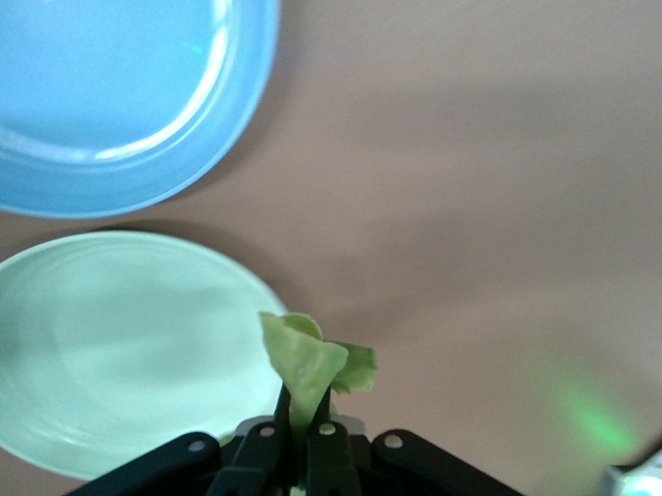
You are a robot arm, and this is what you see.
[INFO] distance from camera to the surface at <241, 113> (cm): 18.5
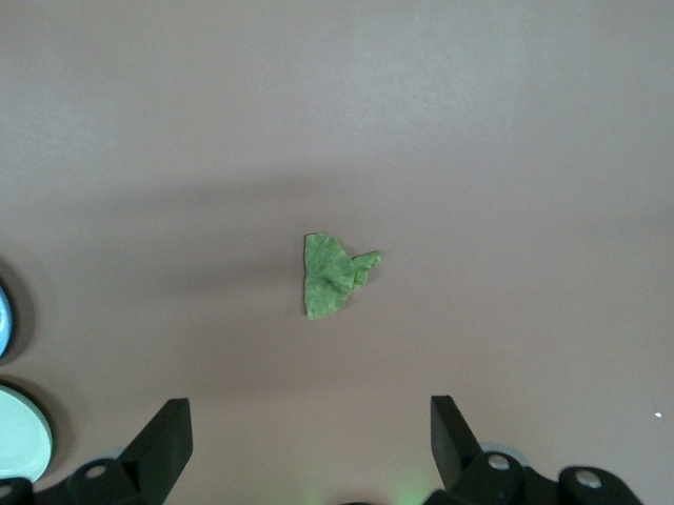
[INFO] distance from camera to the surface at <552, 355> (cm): 59.2
